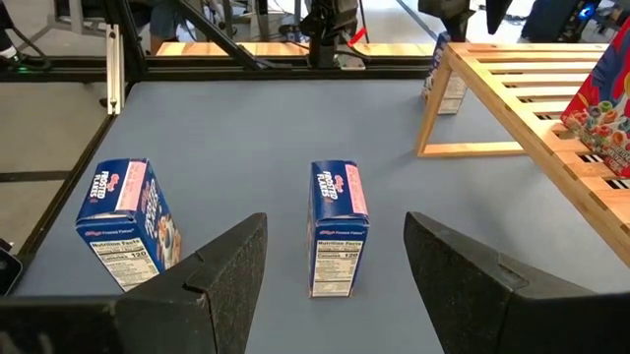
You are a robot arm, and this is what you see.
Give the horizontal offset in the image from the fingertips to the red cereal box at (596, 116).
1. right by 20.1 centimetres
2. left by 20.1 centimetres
1
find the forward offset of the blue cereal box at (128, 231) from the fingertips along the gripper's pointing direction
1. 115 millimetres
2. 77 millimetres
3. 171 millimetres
1
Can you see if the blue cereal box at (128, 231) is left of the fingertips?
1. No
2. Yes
2
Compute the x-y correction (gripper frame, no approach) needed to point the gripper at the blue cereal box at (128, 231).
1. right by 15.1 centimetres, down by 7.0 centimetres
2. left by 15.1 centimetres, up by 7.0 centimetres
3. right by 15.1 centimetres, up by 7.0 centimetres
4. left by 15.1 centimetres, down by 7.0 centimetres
4
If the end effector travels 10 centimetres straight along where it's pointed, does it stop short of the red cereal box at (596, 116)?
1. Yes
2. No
1
